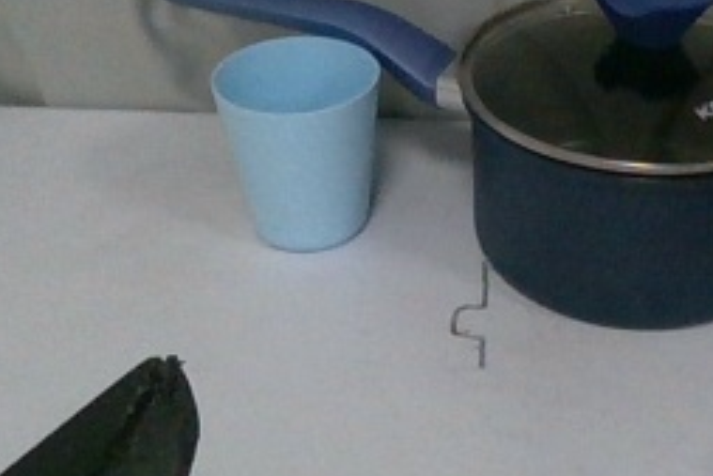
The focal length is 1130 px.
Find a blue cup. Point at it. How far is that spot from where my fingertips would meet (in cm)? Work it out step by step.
Where the fingertips would meet: at (624, 368), depth ≈ 10.2 cm
Blue cup: at (311, 159), depth ≈ 50.6 cm
Forward = object depth - fingertip depth = 50.6 - 10.2 = 40.4 cm
Right of the fingertips ≈ -10.5 cm
Down from the fingertips ≈ -0.9 cm
Distance = √(forward² + right² + down²) = √(40.4² + (-10.5)² + (-0.9)²) = 41.8 cm
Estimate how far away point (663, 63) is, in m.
0.510
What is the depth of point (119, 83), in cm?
62.5
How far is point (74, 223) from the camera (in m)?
0.560
